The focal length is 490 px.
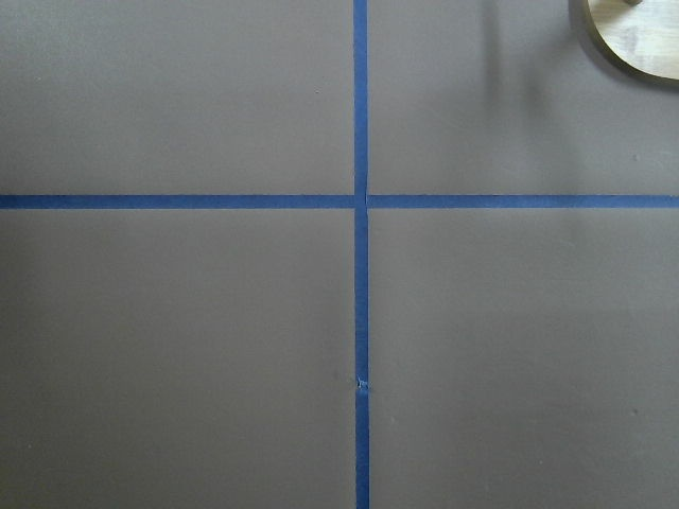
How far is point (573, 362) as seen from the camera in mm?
366

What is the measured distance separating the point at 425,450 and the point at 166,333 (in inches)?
8.11

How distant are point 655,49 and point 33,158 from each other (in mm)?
455

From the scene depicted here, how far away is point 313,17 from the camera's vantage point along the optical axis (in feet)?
1.163

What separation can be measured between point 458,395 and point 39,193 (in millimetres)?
332

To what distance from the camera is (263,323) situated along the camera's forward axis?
35.4cm

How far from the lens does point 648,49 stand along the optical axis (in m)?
0.360

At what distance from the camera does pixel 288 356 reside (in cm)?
35.5

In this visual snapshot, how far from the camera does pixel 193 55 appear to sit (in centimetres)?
35.1

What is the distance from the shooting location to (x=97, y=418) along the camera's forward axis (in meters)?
0.349

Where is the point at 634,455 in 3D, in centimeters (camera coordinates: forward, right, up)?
(36.9, 22.2, -14.9)

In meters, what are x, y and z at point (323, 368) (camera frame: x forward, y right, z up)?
(0.357, -0.012, -0.080)

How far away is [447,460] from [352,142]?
243 mm

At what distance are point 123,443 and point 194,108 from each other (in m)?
0.244

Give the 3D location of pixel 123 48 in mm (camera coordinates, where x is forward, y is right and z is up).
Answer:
(348, -153, 148)

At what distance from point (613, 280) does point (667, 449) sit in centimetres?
13.5

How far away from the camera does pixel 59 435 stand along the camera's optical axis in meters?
0.347

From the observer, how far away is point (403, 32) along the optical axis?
35.8 centimetres
